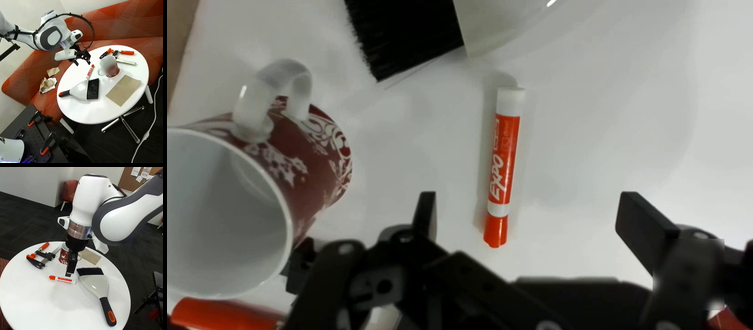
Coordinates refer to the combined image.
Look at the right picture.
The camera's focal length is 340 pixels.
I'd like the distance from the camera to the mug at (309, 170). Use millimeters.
The mug at (309, 170) sits about 187 mm away.
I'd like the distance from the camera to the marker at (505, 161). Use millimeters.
The marker at (505, 161) sits about 230 mm away.
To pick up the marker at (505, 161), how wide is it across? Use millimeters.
Around 16 mm across.
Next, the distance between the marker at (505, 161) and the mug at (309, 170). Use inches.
Close to 4.8 in.
